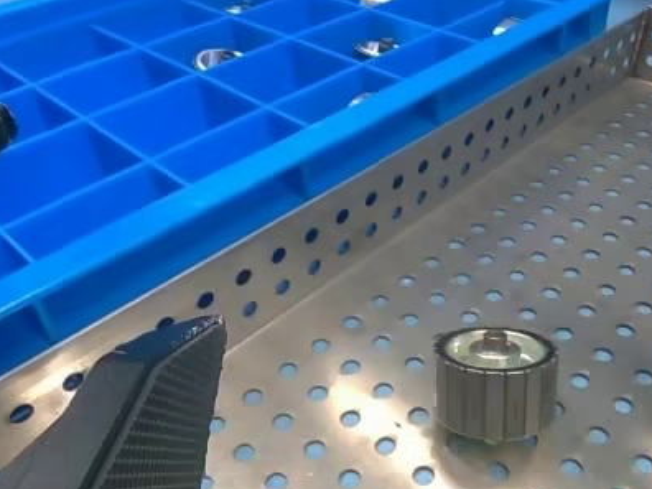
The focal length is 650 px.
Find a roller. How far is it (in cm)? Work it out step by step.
Position in the image: (494, 381)
Endpoints: (435, 386), (555, 386)
Apparent span = 555 − 435 = 120 px
True span ≈ 3.7 cm
Depth = focal length × true span ÷ apparent span = 650 × 3.7 ÷ 120 = 20.0 cm
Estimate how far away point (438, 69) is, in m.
0.30
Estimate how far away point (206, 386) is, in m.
0.09
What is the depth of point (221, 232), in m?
0.23
